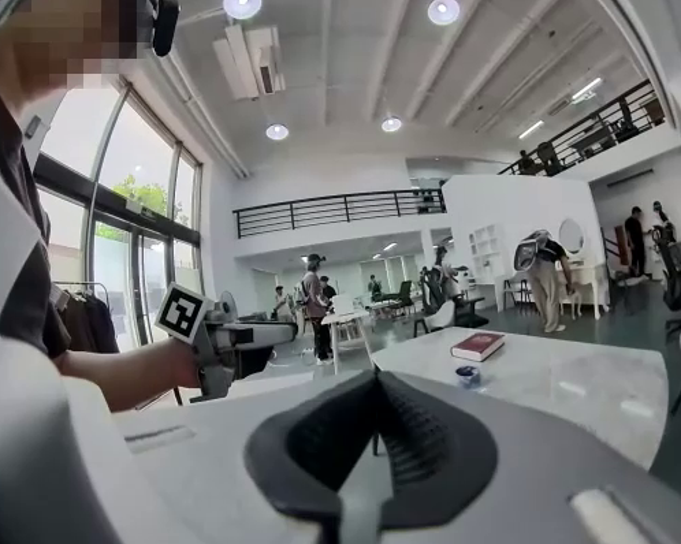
I need the actual distance from the spot at (420, 89) to the spot at (287, 300), not the on-screen one. In feet, please. No need to be exact.
About 25 feet
I need the actual distance from the spot at (427, 138) to the spot at (226, 224), not the on-screen one. In feet, please. No need to be exact.
About 23 feet
I need the actual distance from the spot at (287, 233) to the spot at (417, 94), not the on-screen one. In feet, please. No need to be exact.
About 19 feet
How far does the camera sit from the spot at (555, 325) (feet)? No need to be exact.
About 6 feet
Work out how far the spot at (287, 300) is from the camera's viewpoint. In feet, please. No need to be exact.
About 21 feet
How far away from the viewer does the spot at (427, 138) sit (feet)? No need to be exact.
About 20 feet
